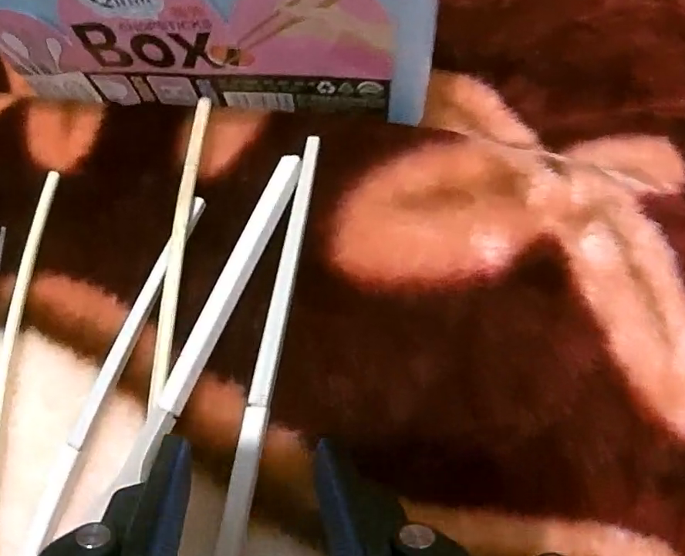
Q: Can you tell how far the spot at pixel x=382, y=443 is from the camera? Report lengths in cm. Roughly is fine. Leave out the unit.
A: 12
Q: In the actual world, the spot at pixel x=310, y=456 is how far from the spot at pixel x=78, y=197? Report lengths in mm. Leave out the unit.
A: 124
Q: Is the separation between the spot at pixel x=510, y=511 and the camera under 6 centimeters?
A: nope
